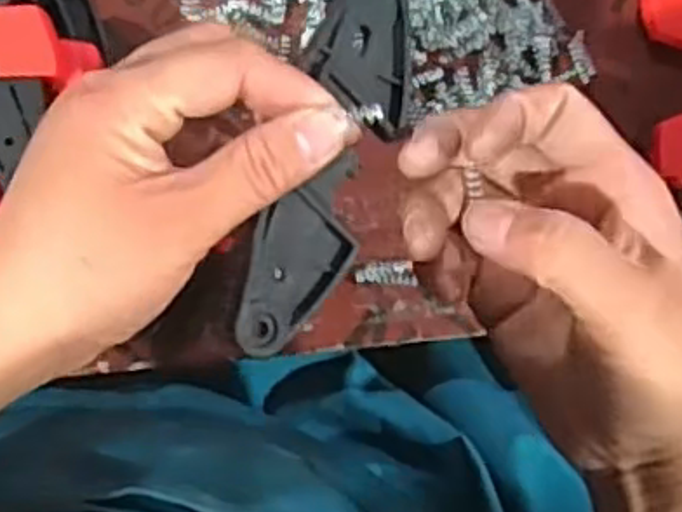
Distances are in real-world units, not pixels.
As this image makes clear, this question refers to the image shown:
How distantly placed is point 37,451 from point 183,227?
4.80 inches

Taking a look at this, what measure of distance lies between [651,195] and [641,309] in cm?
4.3

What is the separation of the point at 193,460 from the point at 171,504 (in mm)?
42

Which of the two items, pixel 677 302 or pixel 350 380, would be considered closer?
pixel 677 302

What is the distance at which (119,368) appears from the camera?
454 millimetres

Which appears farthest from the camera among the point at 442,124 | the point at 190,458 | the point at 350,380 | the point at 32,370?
the point at 350,380

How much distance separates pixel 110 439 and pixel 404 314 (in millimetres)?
160

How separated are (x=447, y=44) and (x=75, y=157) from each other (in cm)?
25.1

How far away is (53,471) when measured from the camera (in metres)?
0.337

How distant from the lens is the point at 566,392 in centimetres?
33.0

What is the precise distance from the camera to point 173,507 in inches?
12.93

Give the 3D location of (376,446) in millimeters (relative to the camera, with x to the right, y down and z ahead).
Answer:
(17, 90, 483)

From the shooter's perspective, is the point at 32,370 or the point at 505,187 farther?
the point at 505,187

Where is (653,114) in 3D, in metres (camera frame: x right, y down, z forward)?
(0.157, -0.072, 0.514)

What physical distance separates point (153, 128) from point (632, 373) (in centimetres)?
15.3

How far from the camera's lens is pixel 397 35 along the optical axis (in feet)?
1.064

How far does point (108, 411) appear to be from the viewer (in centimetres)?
40.5

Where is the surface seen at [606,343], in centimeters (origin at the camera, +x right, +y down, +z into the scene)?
(7.5, 2.5, 29.1)

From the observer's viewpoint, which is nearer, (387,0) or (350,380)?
(387,0)

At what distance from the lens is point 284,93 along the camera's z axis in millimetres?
294

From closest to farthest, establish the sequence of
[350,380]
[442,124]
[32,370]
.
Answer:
[32,370] < [442,124] < [350,380]

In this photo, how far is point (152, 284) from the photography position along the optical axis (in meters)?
0.282

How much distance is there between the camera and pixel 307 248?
0.316 m
